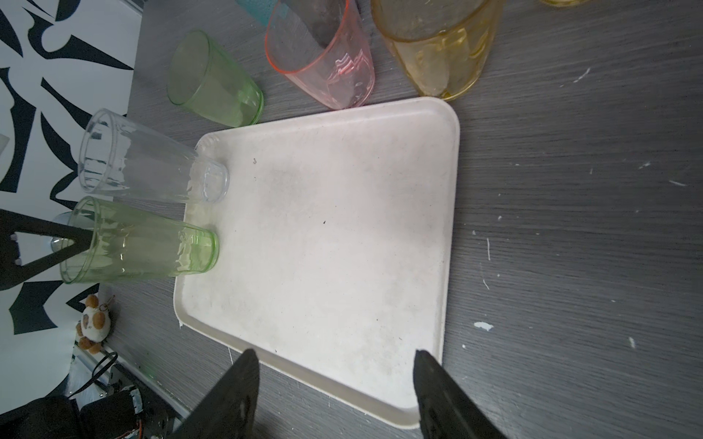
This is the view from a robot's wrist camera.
Prompt: If the gripper's lateral error is its position minus the tall green tumbler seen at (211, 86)'s, with rightward positive in the camera view, is that error positive or negative?
Response: Positive

Prompt: Which side of the tall green tumbler do I nudge, right or left, so it ends up closer to the middle of the image?
Response: Left

